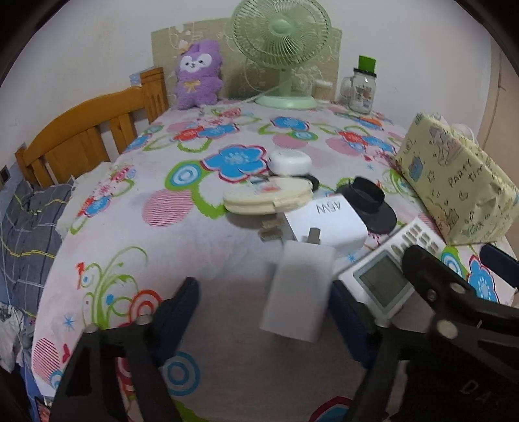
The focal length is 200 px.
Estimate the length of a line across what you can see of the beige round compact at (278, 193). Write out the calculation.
True size ≈ 6.8 cm
Opposite edges: (224, 203), (311, 188)
Size in the image = √((311 - 224)² + (203 - 188)²) = 88 px
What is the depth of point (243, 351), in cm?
10.0
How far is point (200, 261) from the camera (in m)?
0.14
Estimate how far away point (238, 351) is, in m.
0.10
